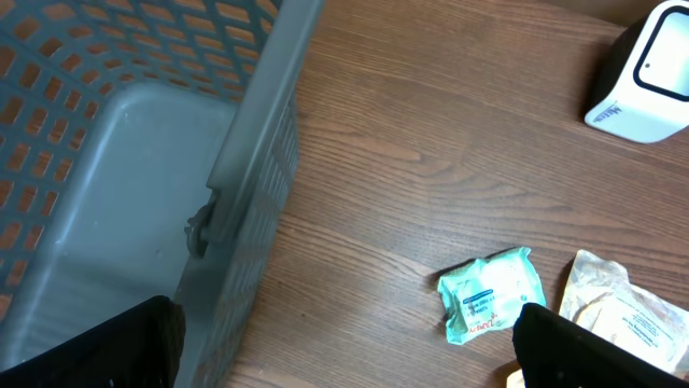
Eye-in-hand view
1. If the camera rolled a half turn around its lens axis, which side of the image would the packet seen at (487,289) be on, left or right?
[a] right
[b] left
[b]
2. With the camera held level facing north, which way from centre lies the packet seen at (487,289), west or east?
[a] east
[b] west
[a]
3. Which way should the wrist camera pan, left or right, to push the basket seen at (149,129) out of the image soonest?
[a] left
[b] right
[b]
